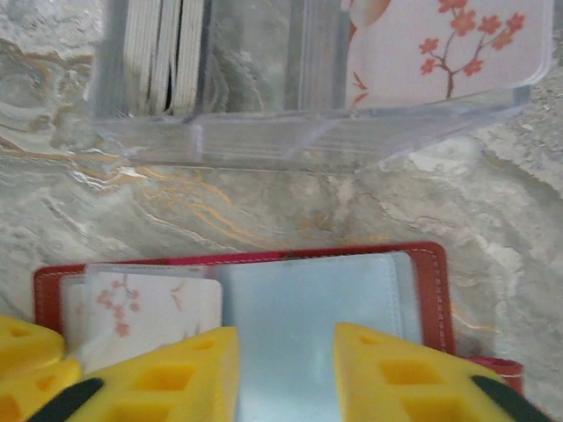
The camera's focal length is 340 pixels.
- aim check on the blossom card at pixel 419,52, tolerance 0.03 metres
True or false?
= false
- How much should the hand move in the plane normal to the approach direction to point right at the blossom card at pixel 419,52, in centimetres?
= right: 2.9, then up: 7.2
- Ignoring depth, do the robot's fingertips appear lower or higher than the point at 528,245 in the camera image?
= lower
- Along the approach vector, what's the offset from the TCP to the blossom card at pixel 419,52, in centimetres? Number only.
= 1.2
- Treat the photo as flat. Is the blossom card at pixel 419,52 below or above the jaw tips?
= above
